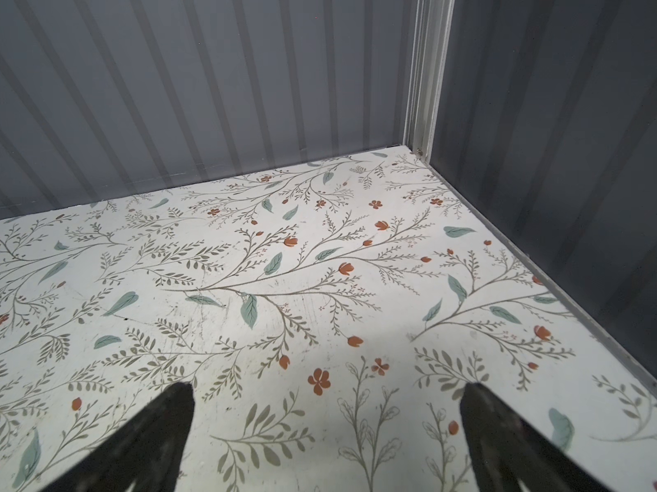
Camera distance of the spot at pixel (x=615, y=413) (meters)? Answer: It's 0.176 m away.
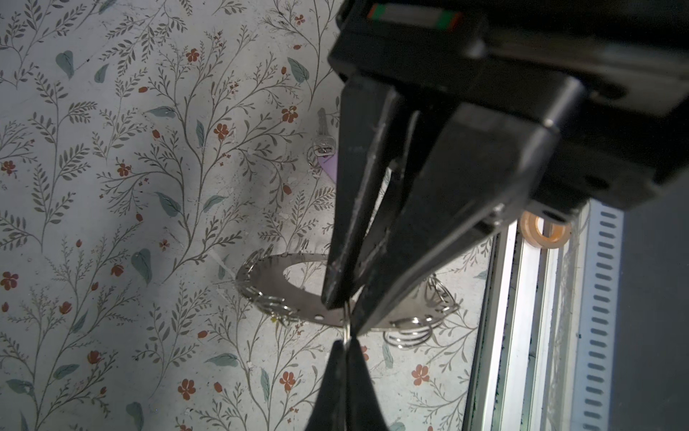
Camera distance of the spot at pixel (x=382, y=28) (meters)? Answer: It's 0.078 m away.
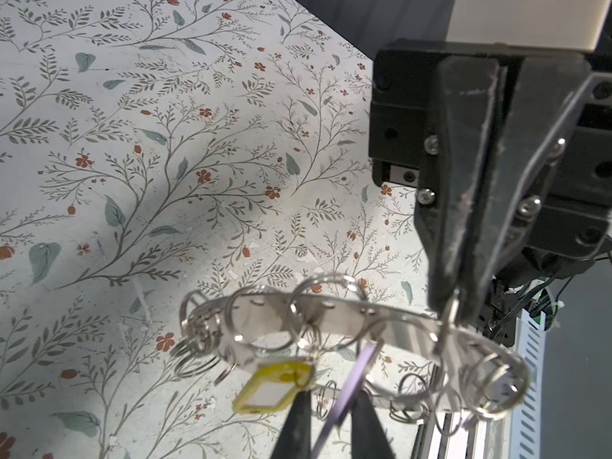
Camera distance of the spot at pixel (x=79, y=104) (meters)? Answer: It's 0.347 m away.
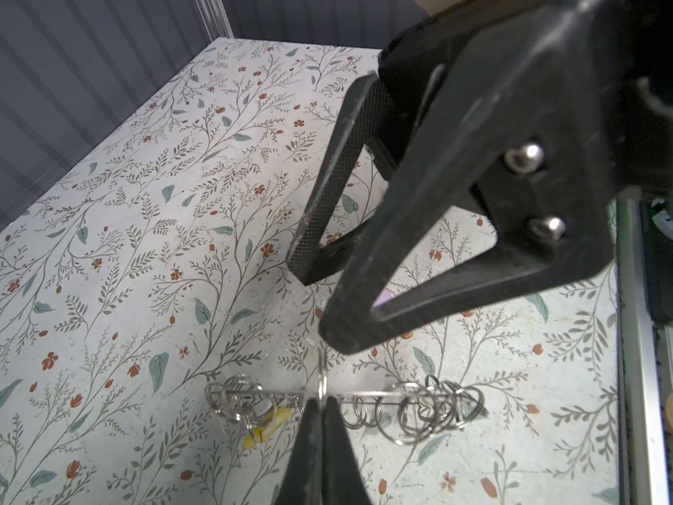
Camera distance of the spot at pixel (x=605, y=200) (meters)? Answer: It's 0.074 m away.
